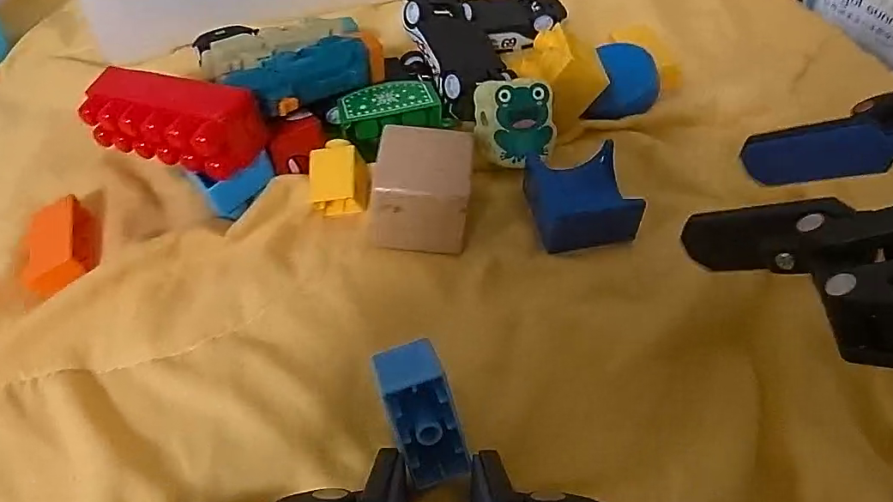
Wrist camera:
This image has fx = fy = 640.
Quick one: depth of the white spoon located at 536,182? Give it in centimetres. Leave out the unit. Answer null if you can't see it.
null
Locate a frog block and estimate the distance from the camera (centimetres). Answer null if you can't see it.
515,122, 20.3 centimeters
I'm about to grab the small blue brick located at 421,418. How wide is it? Give it in centimetres. Leave out the unit. Answer null if you can't see it.
1.5
Could you estimate how far the yellow cloth located at 9,444 is from the camera? Give it in centimetres. Leave out the unit. Answer null if you can't see it.
15.5
Where in the image do you see a red brick, and how far from the camera (in centimetres)? Answer null if you can't see it.
172,122, 17.5 centimeters
